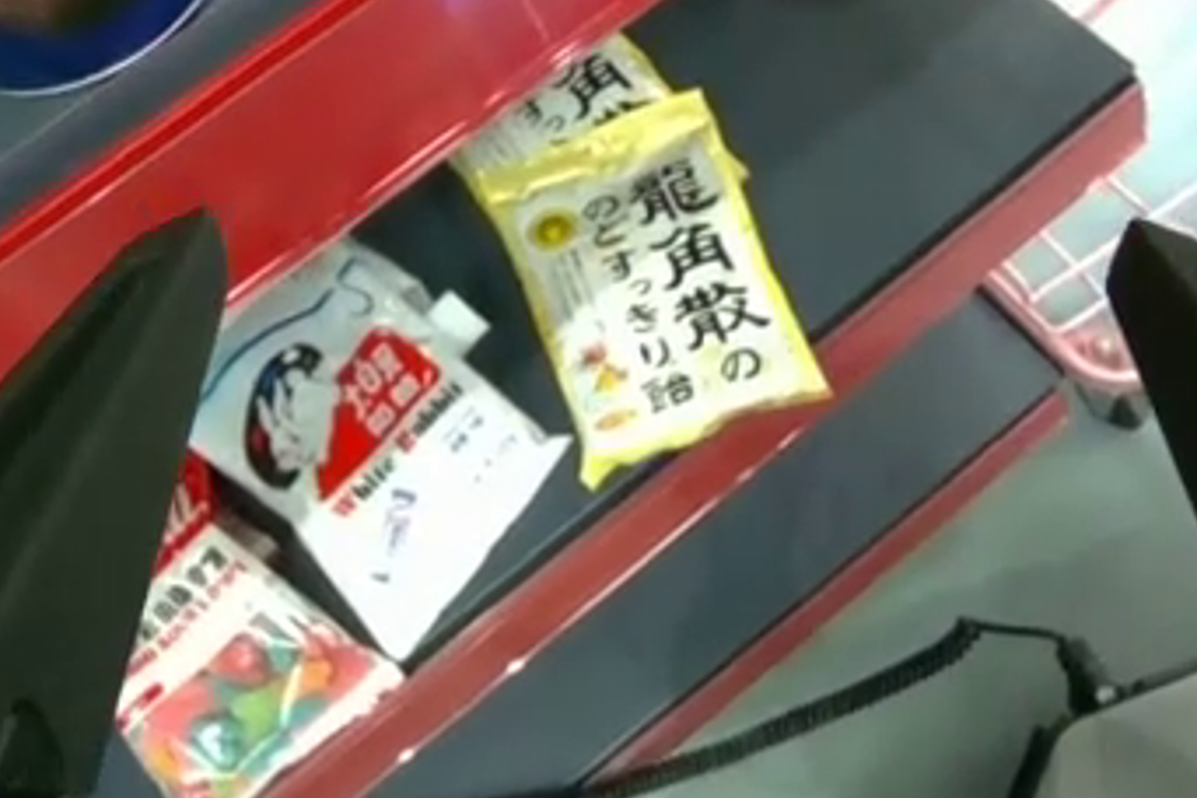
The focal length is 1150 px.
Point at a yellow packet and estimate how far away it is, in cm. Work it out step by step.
Location: (628, 222)
Opposite edges: (539, 327), (757, 242)
Size in the image = sqrt((757 - 539)^2 + (327 - 242)^2) = 234 px
Real size: about 12.4 cm
Distance from the camera = focal length * real size / size in the image = 1150 * 12.4 / 234 = 60.9 cm
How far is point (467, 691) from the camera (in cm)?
60.3
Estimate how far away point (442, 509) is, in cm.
58.5
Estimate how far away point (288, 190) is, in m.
0.222
